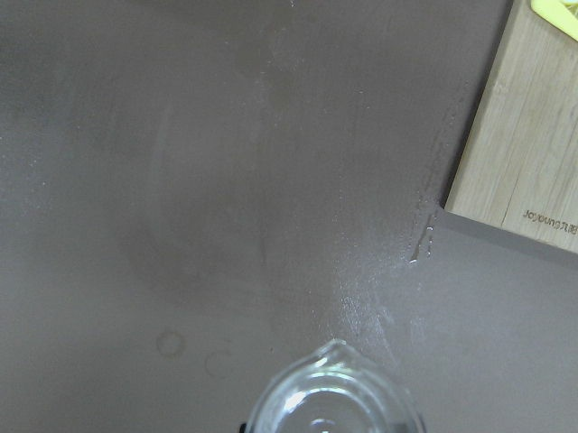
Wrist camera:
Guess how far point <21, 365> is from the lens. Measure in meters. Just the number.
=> 0.445
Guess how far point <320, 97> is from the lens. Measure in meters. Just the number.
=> 0.451
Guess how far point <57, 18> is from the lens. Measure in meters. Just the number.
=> 0.415
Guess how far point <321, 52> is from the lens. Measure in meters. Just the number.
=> 0.447
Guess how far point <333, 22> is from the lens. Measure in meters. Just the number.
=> 0.445
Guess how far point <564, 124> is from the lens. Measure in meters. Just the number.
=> 0.467
